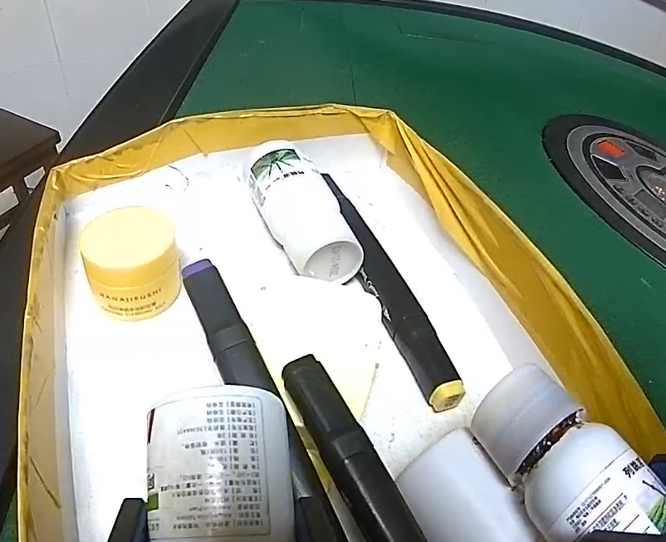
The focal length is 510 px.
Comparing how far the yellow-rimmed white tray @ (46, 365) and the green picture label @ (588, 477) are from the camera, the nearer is the green picture label.
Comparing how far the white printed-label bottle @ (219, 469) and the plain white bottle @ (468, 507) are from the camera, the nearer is the white printed-label bottle.
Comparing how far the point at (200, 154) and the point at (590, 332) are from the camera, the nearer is the point at (590, 332).
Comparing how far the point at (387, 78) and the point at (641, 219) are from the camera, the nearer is the point at (641, 219).
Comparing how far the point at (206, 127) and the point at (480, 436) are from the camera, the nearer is the point at (480, 436).
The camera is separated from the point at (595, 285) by 0.247 meters.
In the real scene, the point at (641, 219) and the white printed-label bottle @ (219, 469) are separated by 0.324 meters, point to point.
